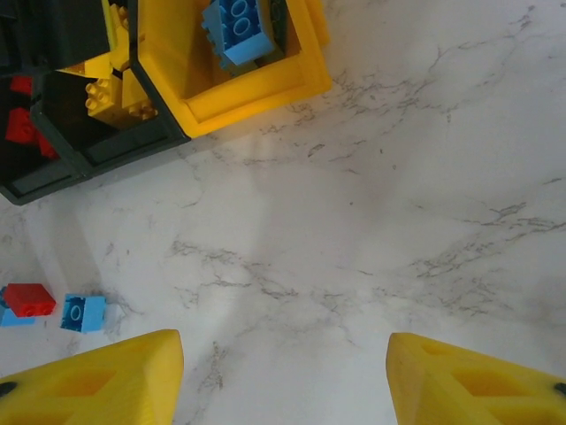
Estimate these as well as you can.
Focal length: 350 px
(1) Ignore everything else; how wide is the blue lego near (83, 312), in mm? A rough figure will do.
Solution: 39 millimeters
(2) Which is the more distant of the blue brick near (236, 24) and the blue lego near (83, 312)?
Solution: The blue lego
(3) Camera-to-yellow bin range, in mm? A rough figure will do.
Solution: 256 millimeters
